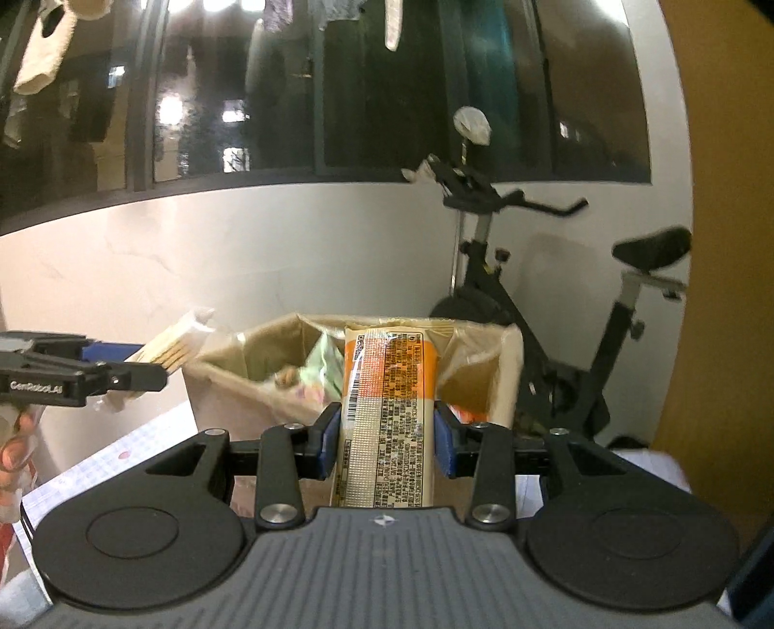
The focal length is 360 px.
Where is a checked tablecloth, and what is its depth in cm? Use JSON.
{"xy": [121, 460], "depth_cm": 45.4}
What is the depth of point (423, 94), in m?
1.50
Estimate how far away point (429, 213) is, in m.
1.52
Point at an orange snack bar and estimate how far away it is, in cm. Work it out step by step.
Position in the image: (385, 411)
Edges: (342, 414), (433, 418)
Apparent size = √((433 − 342)² + (418 − 414)²) = 91 px
Physical size ≈ 3.1 cm
Distance from the camera = focal length × physical size / apparent size = 360 × 3.1 / 91 = 12.3 cm
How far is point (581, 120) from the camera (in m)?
1.07
